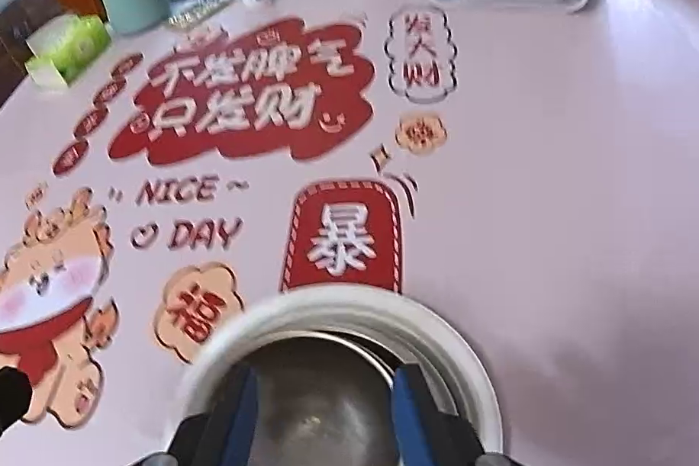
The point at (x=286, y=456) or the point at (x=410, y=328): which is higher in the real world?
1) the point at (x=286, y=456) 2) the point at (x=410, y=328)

1) the point at (x=286, y=456)

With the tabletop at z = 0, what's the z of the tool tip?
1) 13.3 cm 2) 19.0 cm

2) 19.0 cm

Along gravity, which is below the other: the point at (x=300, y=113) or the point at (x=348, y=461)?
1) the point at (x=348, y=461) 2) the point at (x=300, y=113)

2) the point at (x=300, y=113)

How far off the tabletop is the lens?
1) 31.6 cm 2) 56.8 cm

1) 31.6 cm

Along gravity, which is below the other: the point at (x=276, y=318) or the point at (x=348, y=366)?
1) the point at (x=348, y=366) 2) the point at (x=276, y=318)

2) the point at (x=276, y=318)

